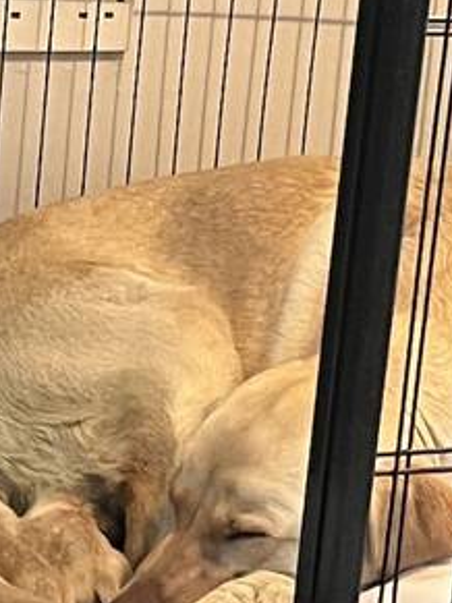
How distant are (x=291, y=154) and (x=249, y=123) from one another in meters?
0.09

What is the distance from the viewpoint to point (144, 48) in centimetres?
350

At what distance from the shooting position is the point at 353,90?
5.90 ft

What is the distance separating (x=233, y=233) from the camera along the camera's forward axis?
3.19 metres

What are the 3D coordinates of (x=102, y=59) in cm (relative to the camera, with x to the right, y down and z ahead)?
(-18, -35, 347)

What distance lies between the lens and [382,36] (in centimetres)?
177

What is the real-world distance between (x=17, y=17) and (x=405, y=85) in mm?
1696

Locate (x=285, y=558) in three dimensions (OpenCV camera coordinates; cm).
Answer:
(7, 29, 280)

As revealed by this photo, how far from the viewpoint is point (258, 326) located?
3114mm

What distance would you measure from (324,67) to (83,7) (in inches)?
15.4

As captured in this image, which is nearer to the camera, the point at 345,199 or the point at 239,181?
the point at 345,199

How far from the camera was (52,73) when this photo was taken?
11.3ft

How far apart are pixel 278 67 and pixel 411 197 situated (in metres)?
0.51

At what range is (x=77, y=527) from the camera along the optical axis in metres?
2.92

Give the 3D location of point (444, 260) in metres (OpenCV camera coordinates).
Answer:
(0.27, -0.05, 3.06)

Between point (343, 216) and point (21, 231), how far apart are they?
1.45 m

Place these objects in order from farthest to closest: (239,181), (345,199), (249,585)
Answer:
(239,181) > (249,585) > (345,199)

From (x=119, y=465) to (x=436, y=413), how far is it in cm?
41

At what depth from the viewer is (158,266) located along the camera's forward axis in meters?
3.19

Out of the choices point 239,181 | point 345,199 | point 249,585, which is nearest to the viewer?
point 345,199

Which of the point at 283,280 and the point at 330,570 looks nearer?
the point at 330,570

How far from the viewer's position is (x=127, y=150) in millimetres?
3544
